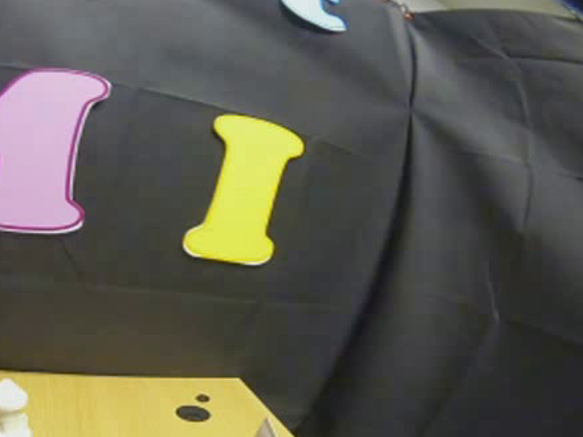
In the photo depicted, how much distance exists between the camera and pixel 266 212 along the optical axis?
653 millimetres

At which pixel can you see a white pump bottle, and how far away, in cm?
[7, 423], 22.2 cm

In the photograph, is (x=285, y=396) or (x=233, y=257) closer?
(x=233, y=257)

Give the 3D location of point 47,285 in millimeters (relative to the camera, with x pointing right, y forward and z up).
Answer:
(-337, 475, -97)

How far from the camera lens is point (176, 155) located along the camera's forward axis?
21.63 inches

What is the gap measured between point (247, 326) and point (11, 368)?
41.3 cm

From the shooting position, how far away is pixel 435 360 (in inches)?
29.28

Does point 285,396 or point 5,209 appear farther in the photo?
point 285,396

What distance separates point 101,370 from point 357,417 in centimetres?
57.2

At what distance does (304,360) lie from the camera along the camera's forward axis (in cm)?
78.6

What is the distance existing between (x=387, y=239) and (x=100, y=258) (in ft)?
1.900

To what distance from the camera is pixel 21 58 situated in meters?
0.401

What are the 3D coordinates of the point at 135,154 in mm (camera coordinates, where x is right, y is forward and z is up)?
(-200, 515, 105)

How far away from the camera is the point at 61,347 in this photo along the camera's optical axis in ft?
1.658

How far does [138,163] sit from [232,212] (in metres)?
0.167

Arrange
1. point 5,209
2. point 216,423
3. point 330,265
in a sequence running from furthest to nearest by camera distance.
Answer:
point 330,265
point 216,423
point 5,209

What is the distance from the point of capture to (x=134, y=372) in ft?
1.922

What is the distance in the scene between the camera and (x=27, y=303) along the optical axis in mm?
462
